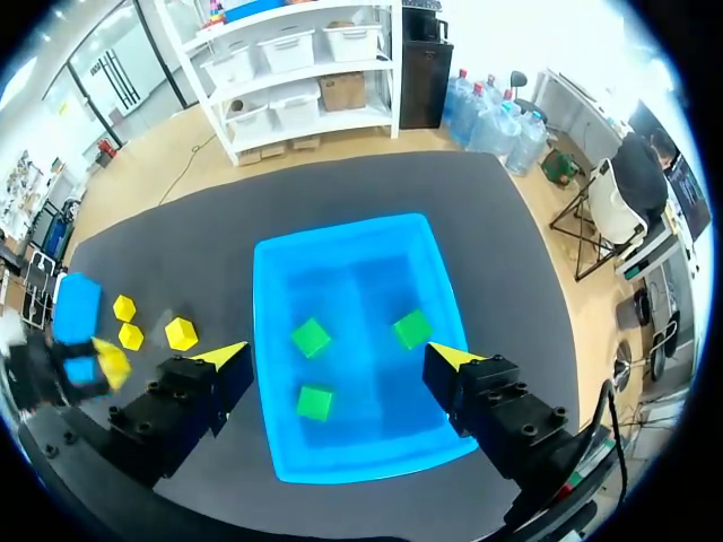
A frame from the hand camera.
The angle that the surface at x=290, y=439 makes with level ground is 88 deg.
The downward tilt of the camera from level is 68 deg.
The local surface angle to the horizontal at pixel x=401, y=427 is 2 deg.
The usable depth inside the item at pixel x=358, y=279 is 70 millimeters.
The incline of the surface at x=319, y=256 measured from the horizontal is 90 deg.
